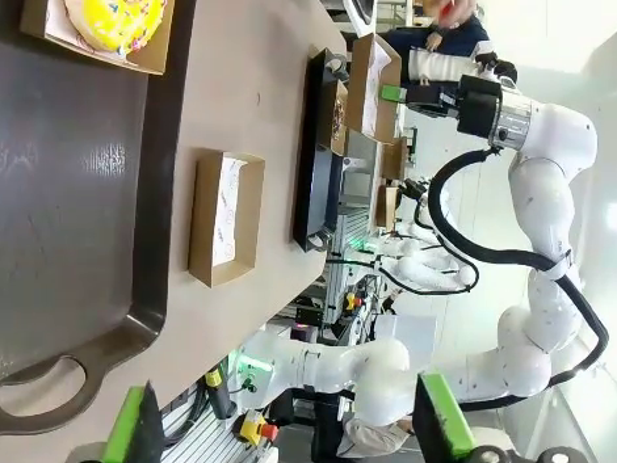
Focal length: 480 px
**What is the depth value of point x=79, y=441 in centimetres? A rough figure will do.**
33 centimetres or so.

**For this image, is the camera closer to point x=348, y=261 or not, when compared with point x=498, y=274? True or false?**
true

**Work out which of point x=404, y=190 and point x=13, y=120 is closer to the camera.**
Point x=13, y=120 is the nearer one.

